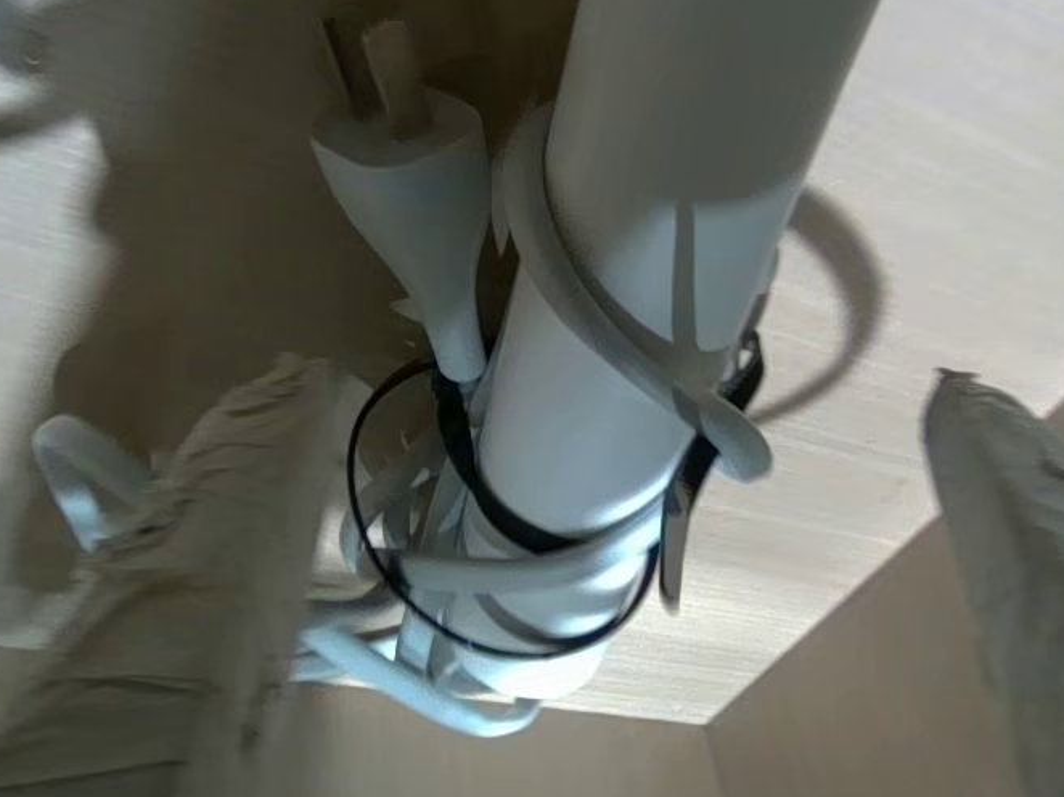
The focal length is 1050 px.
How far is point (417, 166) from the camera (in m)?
0.153
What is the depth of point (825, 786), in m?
0.282
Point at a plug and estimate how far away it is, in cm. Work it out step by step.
Location: (396, 143)
Opposite edges: (357, 227), (486, 149)
Size in pixels = √((486 - 357)² + (227 - 149)²) = 151 px
True size ≈ 2.3 cm
Depth = focal length · true size / size in pixels = 1050 · 2.3 / 151 = 16.0 cm
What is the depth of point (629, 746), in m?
0.315
